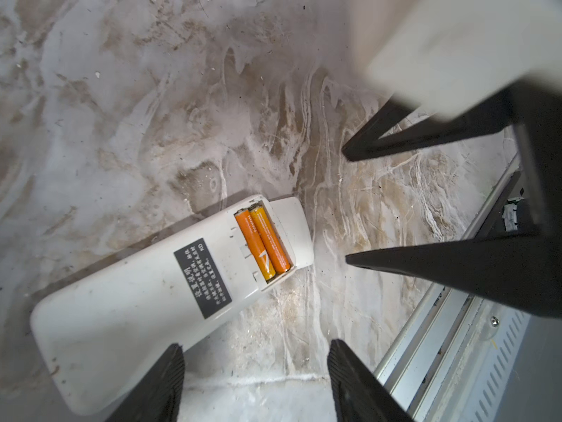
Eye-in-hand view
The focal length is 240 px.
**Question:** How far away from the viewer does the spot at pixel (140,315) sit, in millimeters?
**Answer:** 105 mm

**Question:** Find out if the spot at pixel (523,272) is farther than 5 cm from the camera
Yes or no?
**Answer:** yes

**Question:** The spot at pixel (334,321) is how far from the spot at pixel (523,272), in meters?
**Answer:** 0.122 m

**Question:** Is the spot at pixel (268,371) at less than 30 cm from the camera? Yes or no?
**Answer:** yes

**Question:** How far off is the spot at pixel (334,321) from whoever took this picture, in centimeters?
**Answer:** 18.1 cm

